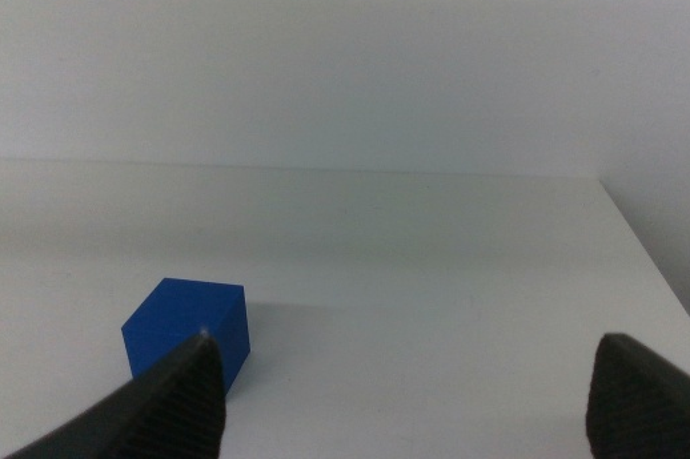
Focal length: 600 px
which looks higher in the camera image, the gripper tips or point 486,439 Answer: The gripper tips
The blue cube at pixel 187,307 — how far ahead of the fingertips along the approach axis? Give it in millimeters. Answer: Approx. 204 mm
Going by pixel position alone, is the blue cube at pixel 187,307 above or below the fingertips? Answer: Above
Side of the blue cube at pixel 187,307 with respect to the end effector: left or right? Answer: Left
